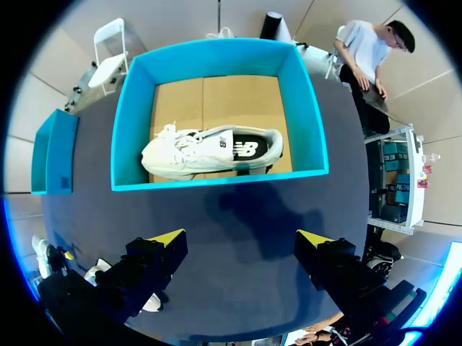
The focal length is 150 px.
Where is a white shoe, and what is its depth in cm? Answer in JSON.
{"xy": [209, 151], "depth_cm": 24.3}
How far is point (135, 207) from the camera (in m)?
0.32
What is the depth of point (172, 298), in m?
0.32
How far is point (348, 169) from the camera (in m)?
0.38
